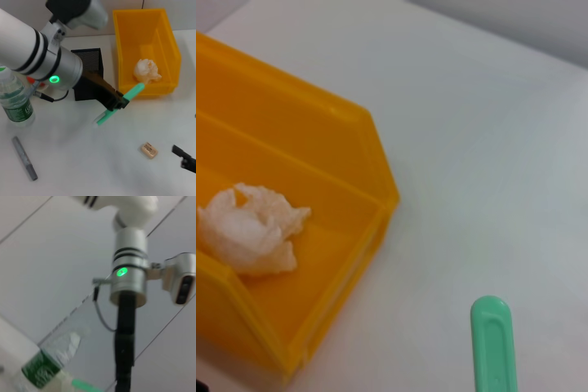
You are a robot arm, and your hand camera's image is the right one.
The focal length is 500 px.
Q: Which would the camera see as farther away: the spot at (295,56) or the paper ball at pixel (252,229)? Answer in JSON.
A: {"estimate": "spot at (295,56)"}
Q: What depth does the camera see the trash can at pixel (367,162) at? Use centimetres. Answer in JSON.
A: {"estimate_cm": 32.1}
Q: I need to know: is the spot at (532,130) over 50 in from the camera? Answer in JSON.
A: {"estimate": false}
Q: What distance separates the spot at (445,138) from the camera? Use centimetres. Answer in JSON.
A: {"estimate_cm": 48.9}
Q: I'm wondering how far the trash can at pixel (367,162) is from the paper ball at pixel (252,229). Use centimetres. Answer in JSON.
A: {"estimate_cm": 8.6}
